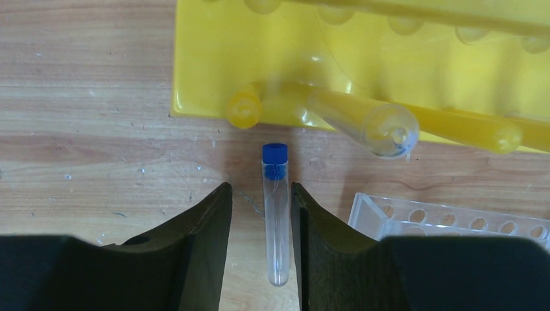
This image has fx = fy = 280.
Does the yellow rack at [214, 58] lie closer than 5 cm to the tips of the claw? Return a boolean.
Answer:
False
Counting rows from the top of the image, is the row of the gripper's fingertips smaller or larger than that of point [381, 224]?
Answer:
Smaller.
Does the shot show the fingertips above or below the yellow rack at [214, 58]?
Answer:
Below.
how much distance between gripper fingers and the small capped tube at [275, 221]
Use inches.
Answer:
Approx. 0.9 in.
